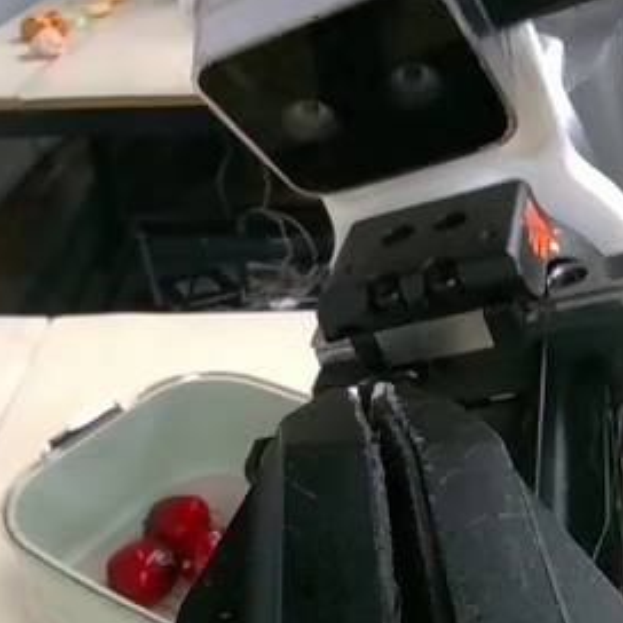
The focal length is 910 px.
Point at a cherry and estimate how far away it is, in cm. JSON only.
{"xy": [140, 566], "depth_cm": 39.2}
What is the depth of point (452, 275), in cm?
14.4
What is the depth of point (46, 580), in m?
0.36
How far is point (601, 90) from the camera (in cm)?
22.8
